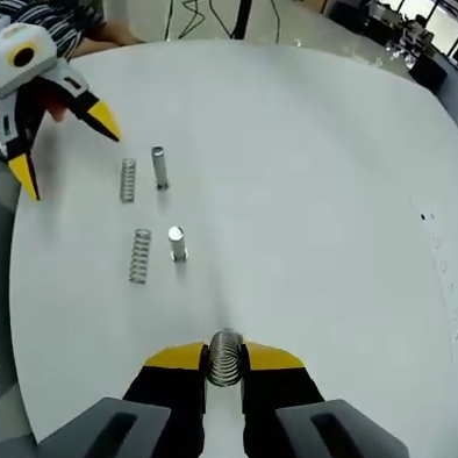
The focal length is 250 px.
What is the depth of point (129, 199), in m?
0.256
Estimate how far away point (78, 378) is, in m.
0.183
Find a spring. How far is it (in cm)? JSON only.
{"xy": [142, 236], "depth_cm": 24.4}
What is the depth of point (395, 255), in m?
0.264
